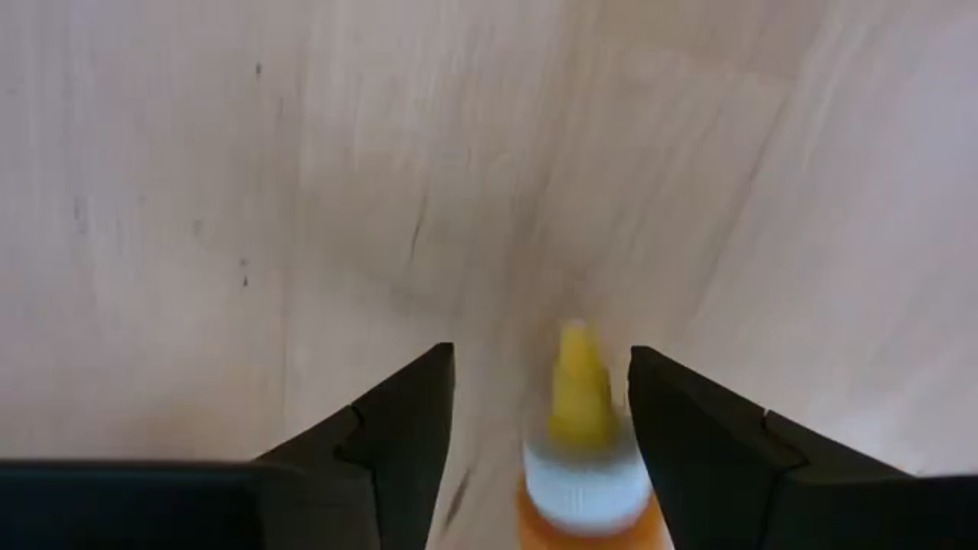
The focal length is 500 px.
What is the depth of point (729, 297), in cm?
11.4
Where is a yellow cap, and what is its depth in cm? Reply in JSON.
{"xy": [582, 413], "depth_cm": 11.2}
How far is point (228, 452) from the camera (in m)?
0.13
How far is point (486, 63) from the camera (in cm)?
9.7
